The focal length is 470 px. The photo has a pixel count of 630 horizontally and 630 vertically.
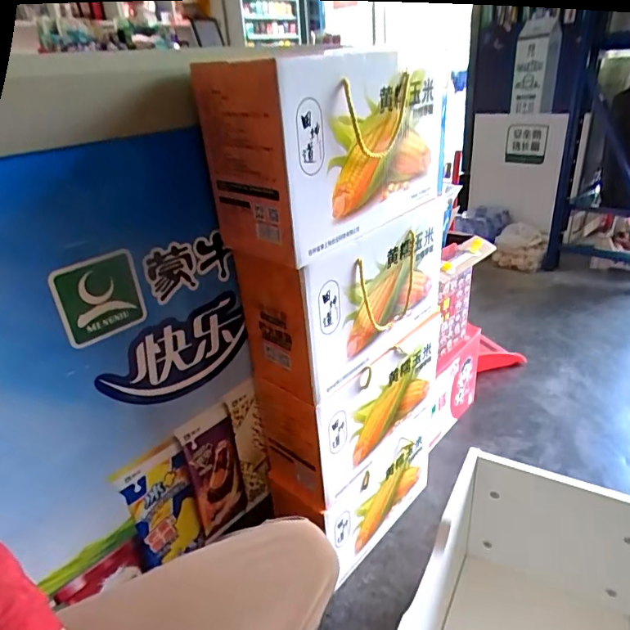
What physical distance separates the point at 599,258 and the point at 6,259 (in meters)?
1.882

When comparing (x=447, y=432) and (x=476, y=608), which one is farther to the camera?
(x=447, y=432)

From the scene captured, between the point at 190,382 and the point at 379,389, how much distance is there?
0.996ft

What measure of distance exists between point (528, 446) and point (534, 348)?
0.387 meters

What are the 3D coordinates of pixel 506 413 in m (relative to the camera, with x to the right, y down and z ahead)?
(0.499, 0.258, 1.239)

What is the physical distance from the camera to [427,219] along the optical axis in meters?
0.734

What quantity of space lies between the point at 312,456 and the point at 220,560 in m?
0.289

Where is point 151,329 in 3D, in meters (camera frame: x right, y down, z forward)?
(-0.209, 0.018, 0.607)

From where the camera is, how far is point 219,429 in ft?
2.429

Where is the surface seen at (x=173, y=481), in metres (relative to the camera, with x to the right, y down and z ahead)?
(-0.210, 0.246, 0.701)

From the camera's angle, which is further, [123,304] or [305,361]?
[305,361]

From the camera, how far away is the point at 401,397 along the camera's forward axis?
2.749 feet

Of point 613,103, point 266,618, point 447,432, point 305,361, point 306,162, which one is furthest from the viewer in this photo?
point 613,103

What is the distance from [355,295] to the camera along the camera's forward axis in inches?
26.01

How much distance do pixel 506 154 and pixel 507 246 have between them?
1.151ft

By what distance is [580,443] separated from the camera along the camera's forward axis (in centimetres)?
110.4

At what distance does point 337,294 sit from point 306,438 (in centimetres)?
24.1

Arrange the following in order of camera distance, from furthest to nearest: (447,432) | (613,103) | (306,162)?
(613,103) > (447,432) > (306,162)

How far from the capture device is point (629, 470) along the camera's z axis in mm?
1014

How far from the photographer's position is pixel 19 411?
509 mm

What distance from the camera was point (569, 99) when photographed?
4.946 ft

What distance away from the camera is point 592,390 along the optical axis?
49.16 inches

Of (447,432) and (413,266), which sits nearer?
(413,266)
